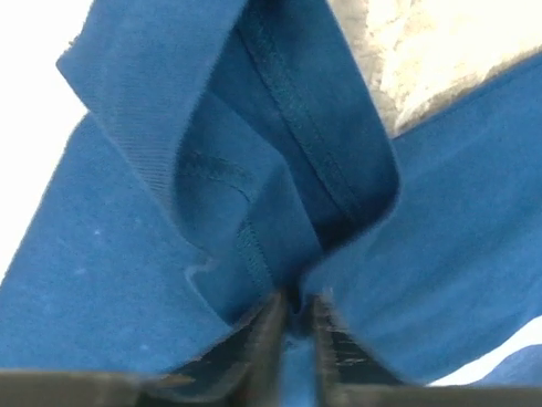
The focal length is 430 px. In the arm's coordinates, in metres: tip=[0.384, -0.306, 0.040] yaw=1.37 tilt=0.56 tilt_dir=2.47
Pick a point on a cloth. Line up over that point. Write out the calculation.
Cloth: at (231, 169)
Going straight down, the gripper lands at: (287, 279)
Gap right in the picture ≈ -0.020 m
Gap up in the picture ≈ 0.046 m
Picture right, in the arm's axes = (cos(yaw), sin(yaw)) = (cos(1.37), sin(1.37)) = (0.199, 0.980)
Picture up, in the arm's axes = (-sin(yaw), cos(yaw)) = (-0.980, 0.199)
Move = gap right × picture right + gap up × picture up = -0.020 × (0.199, 0.980) + 0.046 × (-0.980, 0.199) = (-0.049, -0.010) m
Target = tip + move = (0.384, -0.306) + (-0.049, -0.010) = (0.335, -0.316) m
Length of the move = √((-0.049)² + (-0.010)²) = 0.050 m
Lined up before the move (within 0.02 m)? 0.050 ≥ 0.02, so no
